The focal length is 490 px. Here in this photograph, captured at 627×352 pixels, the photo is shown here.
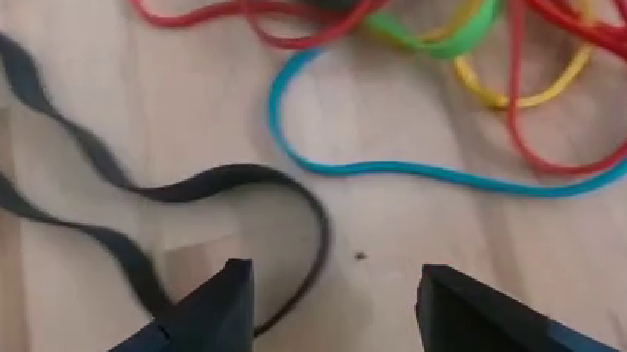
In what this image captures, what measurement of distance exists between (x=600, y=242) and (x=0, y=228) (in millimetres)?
160

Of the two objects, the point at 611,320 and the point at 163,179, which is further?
the point at 163,179

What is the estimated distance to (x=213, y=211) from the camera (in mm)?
130

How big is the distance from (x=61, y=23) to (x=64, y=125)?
0.114 feet

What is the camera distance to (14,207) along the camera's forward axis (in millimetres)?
141

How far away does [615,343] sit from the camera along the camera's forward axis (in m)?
0.11

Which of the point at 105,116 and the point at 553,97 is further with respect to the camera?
the point at 105,116

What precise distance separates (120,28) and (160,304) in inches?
3.27

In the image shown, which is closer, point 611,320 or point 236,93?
point 611,320

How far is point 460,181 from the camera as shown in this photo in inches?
4.72

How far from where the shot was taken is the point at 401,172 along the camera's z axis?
0.406ft

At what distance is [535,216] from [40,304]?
0.435 ft

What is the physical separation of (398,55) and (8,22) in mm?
125

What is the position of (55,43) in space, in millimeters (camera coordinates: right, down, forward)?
(-81, -41, 151)

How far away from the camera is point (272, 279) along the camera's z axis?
4.86 inches

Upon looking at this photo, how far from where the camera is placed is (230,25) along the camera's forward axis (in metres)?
0.14

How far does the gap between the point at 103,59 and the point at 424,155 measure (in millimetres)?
98

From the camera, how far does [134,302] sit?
12.9 cm

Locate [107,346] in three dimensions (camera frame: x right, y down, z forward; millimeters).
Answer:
(-55, 46, 127)

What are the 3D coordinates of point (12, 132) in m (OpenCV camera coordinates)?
(-0.092, -0.013, 0.147)

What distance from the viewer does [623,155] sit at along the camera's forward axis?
0.11 meters
